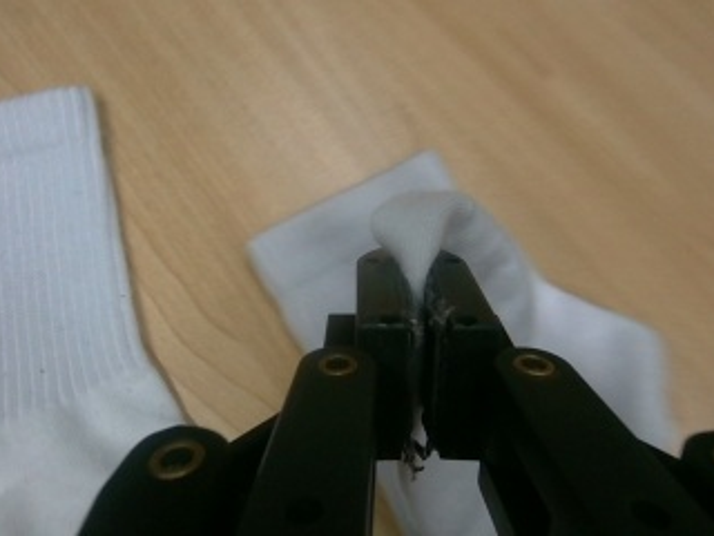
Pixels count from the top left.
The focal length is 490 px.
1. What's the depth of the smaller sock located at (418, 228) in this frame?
~10.6cm
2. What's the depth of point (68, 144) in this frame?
~15.5cm
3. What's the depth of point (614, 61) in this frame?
~19.6cm
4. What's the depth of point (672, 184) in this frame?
~18.2cm
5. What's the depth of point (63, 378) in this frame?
~13.7cm
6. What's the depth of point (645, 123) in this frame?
~18.9cm
